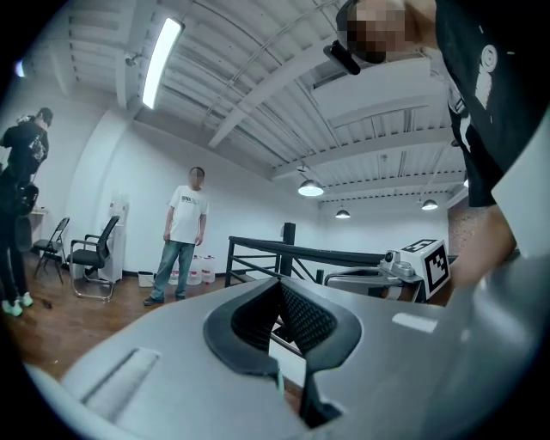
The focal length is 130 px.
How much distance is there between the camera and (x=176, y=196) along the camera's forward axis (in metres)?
1.244

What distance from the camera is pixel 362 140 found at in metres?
2.010

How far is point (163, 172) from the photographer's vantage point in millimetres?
1601

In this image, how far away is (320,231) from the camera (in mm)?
4945

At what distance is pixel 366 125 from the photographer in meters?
1.669

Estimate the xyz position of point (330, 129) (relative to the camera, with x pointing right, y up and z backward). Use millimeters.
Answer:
(946, 1591, -1943)

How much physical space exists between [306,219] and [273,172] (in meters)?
1.912

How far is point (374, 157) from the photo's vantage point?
2333 mm

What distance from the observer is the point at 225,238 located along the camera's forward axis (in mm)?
2374

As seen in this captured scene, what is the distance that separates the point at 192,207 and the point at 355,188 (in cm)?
399.3

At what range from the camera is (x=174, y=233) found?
1.178m

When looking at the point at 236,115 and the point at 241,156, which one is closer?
the point at 236,115

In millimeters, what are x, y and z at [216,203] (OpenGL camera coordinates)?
(-1112, 292, -2274)

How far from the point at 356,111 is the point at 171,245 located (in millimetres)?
3165

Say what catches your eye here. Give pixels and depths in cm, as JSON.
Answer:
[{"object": "white T-shirt", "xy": [185, 233], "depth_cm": 123.8}]

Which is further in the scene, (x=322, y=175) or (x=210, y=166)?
(x=322, y=175)

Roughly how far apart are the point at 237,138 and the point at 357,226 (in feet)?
14.129

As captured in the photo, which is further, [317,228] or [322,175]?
[317,228]
